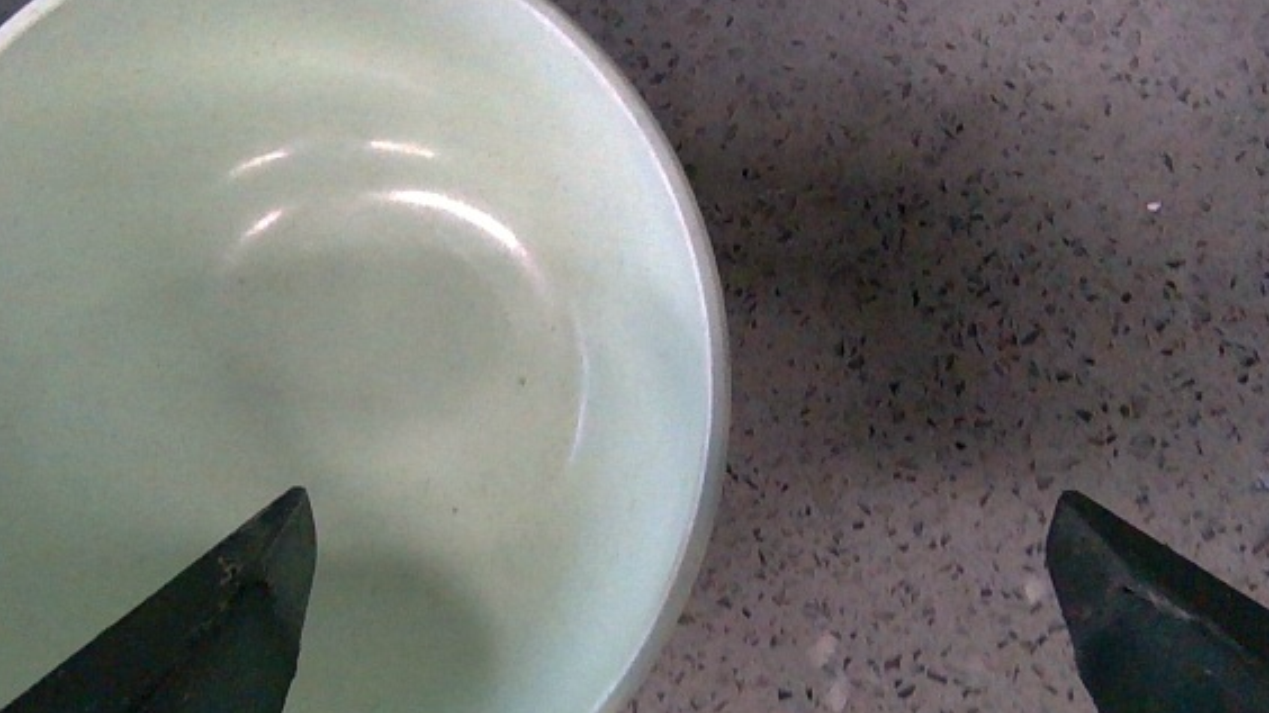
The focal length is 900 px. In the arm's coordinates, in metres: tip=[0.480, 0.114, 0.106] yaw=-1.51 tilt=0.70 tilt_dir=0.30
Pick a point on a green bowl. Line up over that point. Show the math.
Green bowl: at (289, 201)
Spot straight below the gripper: (668, 507)
Gap right in the picture ≈ -0.080 m
Gap up in the picture ≈ 0.054 m
Picture right, in the arm's axes = (cos(yaw), sin(yaw)) = (cos(-1.51), sin(-1.51)) = (0.061, -0.998)
Picture up, in the arm's axes = (-sin(yaw), cos(yaw)) = (0.998, 0.061)
Move = gap right × picture right + gap up × picture up = -0.080 × (0.061, -0.998) + 0.054 × (0.998, 0.061) = (0.049, 0.083) m
Target = tip + move = (0.480, 0.114) + (0.049, 0.083) = (0.529, 0.197) m
Distance to move = √(0.049² + 0.083²) = 0.096 m
Lined up to begin with (within 0.02 m)? 0.096 ≥ 0.02, so no
